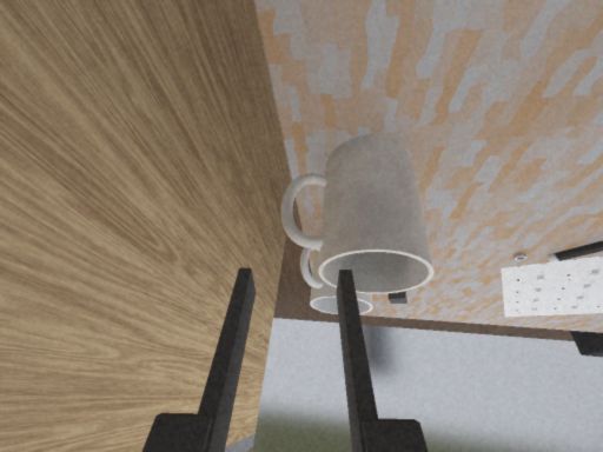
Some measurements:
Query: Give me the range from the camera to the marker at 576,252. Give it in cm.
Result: I'd estimate 32.5 cm.
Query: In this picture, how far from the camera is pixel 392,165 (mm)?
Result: The camera is 200 mm from pixel 392,165.
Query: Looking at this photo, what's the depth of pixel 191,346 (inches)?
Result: Somewhere near 13.1 in.
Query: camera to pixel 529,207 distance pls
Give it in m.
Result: Approximately 0.277 m.
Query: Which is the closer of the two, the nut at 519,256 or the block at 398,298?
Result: The closer one is the nut.
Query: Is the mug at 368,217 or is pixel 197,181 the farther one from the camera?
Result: Pixel 197,181, by depth.
